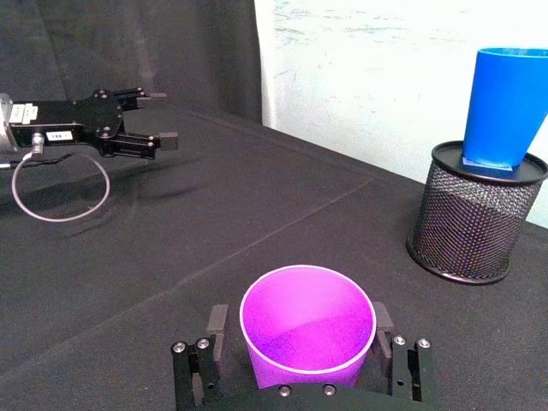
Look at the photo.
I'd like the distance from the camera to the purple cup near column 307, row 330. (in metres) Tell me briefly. The purple cup near column 307, row 330 is at a depth of 0.203 metres.
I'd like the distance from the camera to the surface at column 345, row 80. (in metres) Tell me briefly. The surface at column 345, row 80 is at a depth of 0.816 metres.
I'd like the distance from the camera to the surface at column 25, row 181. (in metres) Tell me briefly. The surface at column 25, row 181 is at a depth of 0.459 metres.
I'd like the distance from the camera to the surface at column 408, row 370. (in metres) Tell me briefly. The surface at column 408, row 370 is at a depth of 0.123 metres.
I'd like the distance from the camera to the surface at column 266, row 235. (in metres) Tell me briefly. The surface at column 266, row 235 is at a depth of 0.349 metres.
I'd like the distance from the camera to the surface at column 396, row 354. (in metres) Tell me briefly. The surface at column 396, row 354 is at a depth of 0.129 metres.
